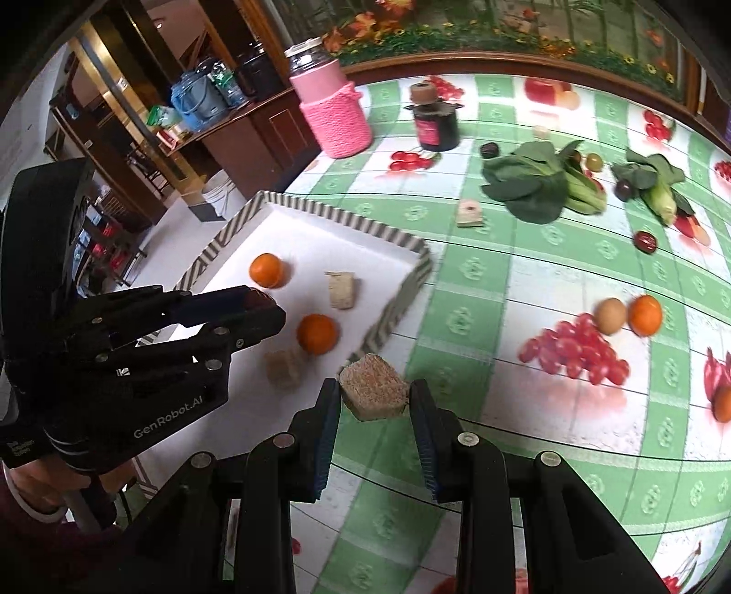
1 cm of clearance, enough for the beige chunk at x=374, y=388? No.
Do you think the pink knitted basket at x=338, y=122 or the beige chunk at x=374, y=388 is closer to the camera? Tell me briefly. The beige chunk is closest.
